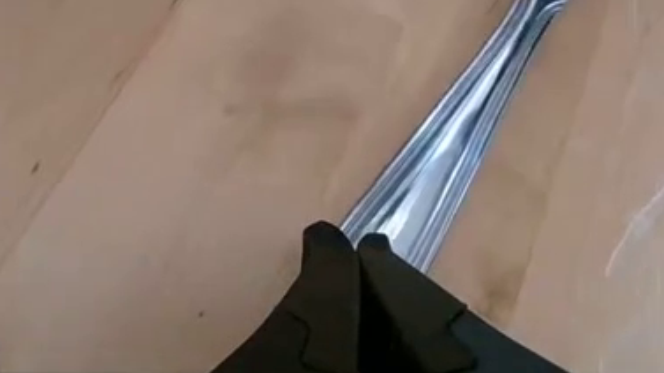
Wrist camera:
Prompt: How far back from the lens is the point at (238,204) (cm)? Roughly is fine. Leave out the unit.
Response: 8

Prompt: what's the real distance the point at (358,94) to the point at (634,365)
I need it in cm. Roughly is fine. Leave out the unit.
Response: 7

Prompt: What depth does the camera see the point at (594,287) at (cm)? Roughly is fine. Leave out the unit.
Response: 10

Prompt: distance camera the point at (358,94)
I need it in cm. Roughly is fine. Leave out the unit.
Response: 9

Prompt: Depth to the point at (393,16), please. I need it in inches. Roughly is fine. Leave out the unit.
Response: 4

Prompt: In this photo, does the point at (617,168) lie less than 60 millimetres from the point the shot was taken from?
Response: No.

